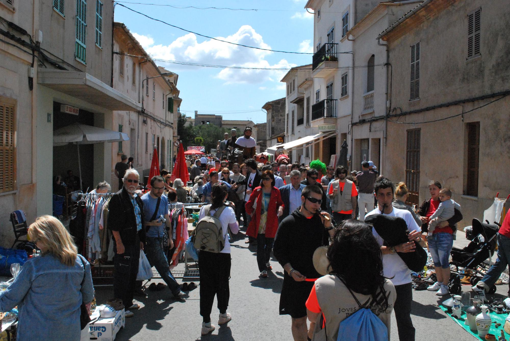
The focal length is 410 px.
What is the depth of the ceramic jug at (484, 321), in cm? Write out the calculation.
Edges: (481, 306), (486, 334)
Real size: about 33.8 cm
Size in pixels = sqrt((486 - 481)^2 + (334 - 306)^2) = 28 px
Depth = focal length * real size / size in pixels = 410 * 33.8 / 28 = 494.9 cm
